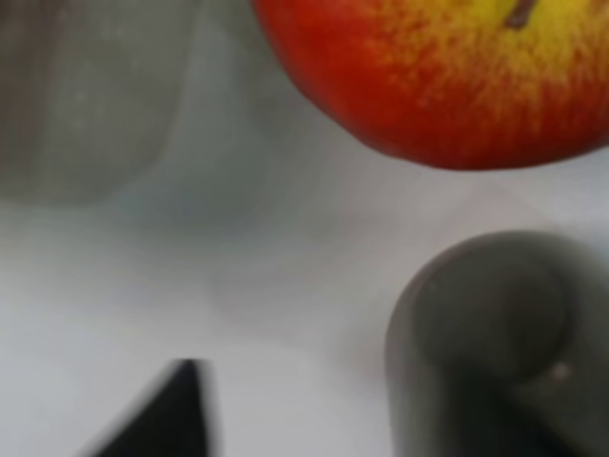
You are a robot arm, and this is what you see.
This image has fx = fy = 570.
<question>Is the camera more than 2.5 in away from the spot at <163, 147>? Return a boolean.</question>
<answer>True</answer>
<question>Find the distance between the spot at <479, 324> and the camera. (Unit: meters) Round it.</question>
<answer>About 0.16 m.</answer>
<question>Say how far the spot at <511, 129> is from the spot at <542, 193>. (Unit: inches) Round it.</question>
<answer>About 3 in.</answer>
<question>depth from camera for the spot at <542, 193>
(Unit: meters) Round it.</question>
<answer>About 0.15 m.</answer>
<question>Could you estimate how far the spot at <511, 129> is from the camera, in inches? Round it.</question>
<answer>About 3 in.</answer>
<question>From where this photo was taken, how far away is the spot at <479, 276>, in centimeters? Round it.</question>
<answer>About 16 cm.</answer>
